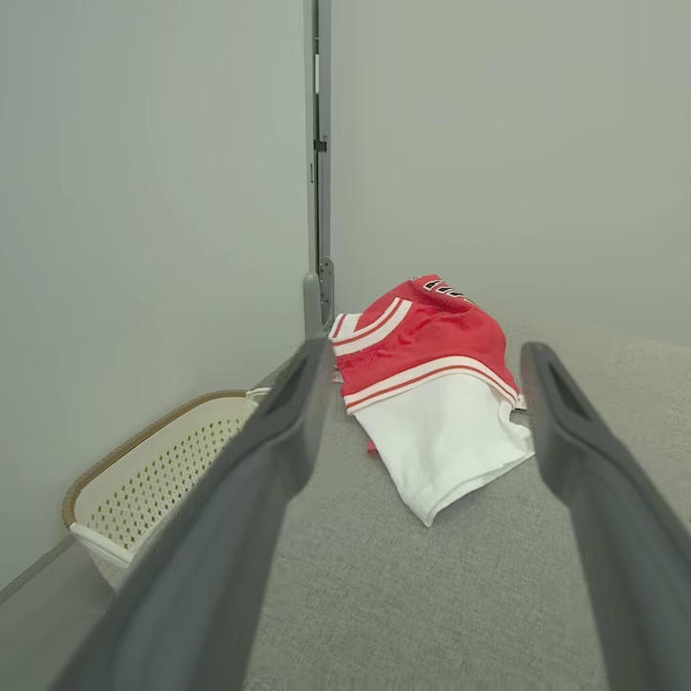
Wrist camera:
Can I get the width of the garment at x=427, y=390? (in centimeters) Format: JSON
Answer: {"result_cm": 14.2}
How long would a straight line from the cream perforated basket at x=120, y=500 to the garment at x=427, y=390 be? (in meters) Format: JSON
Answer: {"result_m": 0.517}
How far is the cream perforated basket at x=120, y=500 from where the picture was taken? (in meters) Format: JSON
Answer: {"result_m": 0.626}
